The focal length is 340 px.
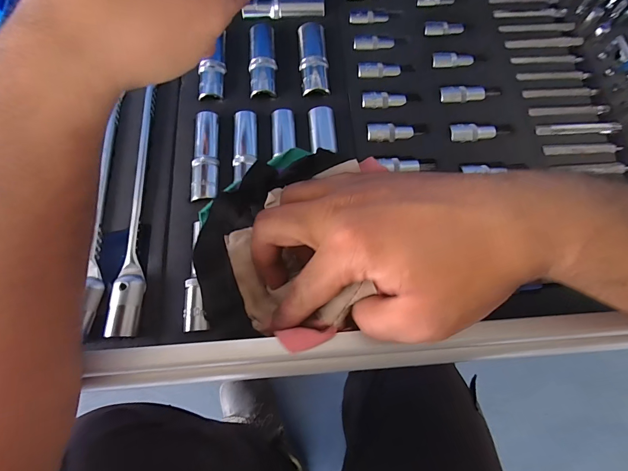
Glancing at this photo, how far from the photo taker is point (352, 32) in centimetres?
31.5

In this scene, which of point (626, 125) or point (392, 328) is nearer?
point (392, 328)

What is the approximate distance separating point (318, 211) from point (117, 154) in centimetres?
19.2

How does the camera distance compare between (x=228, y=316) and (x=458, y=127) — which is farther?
(x=458, y=127)

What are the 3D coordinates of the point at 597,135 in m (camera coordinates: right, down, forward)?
(0.237, -0.083, 0.280)

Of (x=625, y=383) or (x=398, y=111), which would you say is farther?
(x=625, y=383)

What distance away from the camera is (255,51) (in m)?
0.303

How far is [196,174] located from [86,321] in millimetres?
125

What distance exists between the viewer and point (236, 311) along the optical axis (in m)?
0.216

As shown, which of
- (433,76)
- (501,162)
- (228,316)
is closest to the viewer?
(228,316)

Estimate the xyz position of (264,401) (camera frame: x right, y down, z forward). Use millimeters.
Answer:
(-100, 334, 676)

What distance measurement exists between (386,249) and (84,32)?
15.3cm

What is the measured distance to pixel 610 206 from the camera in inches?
5.49

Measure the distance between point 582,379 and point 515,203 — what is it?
873mm

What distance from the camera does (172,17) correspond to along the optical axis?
15.2 cm

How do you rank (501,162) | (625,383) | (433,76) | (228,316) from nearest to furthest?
(228,316) → (501,162) → (433,76) → (625,383)

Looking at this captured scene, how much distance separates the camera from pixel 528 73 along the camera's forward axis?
0.965 ft

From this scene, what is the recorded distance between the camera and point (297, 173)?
0.771 feet

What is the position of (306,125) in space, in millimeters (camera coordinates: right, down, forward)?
(-6, -90, 277)

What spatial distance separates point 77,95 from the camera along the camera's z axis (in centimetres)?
13.8

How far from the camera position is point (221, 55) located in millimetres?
302

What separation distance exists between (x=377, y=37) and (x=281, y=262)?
0.237 meters

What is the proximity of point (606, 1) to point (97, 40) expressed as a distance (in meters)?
0.424
